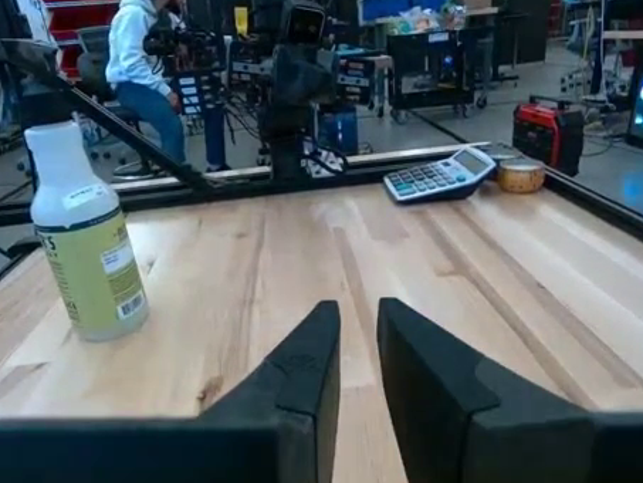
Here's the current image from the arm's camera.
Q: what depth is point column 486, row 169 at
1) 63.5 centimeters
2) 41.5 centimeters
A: 1
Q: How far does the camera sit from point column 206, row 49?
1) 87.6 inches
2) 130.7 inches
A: 1
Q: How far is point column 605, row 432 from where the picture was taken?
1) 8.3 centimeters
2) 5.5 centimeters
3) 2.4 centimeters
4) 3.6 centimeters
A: 4
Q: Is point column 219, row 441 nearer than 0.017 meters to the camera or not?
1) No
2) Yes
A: 1
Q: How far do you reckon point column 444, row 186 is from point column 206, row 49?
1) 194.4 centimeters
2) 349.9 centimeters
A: 1
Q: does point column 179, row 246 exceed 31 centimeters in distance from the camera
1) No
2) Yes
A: 2
